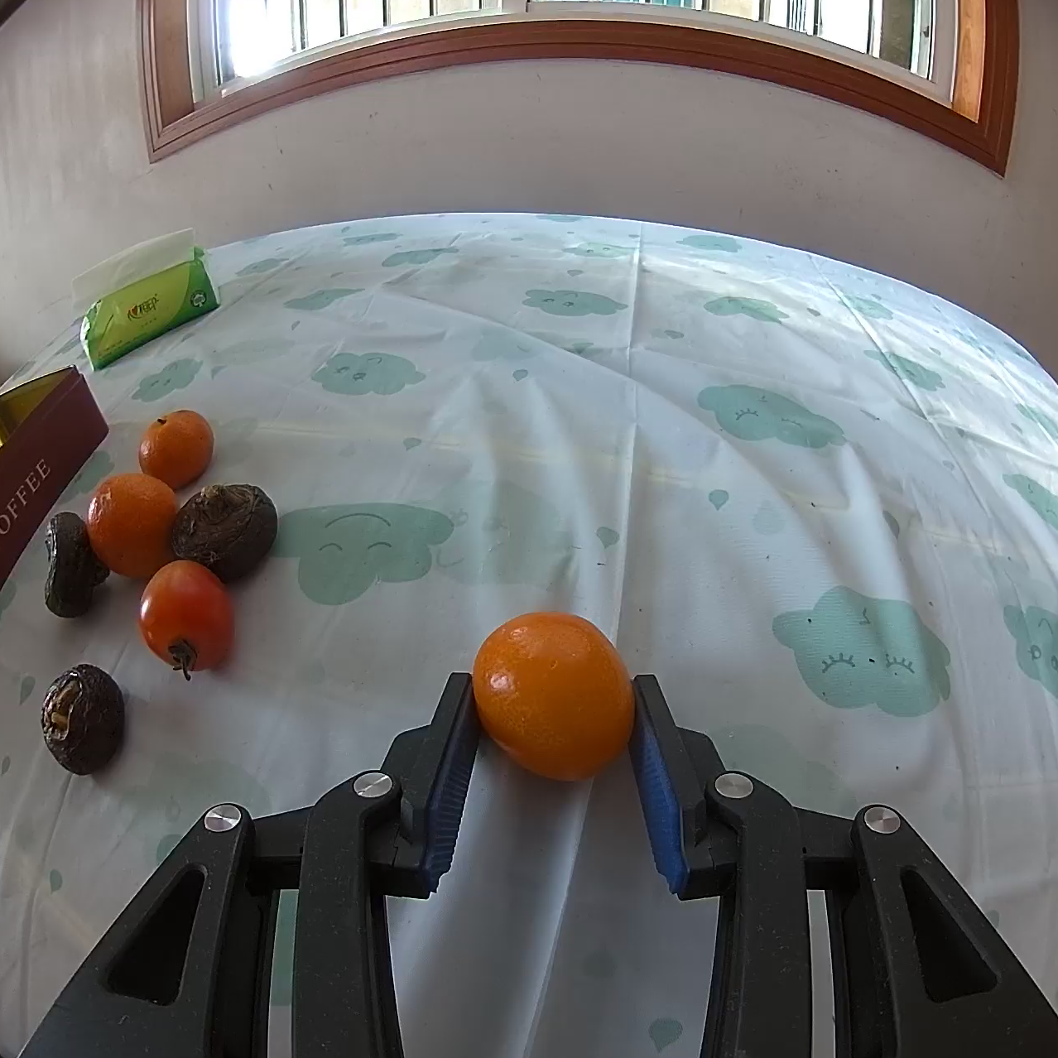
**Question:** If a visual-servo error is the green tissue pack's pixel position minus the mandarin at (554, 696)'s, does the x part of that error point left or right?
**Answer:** left

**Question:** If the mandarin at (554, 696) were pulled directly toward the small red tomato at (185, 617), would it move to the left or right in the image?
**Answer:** left

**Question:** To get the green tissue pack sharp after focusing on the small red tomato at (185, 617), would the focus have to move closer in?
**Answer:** no

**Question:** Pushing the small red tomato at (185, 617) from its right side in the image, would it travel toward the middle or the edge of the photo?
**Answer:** the edge

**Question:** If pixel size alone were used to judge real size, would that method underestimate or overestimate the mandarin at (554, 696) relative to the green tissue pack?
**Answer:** overestimate

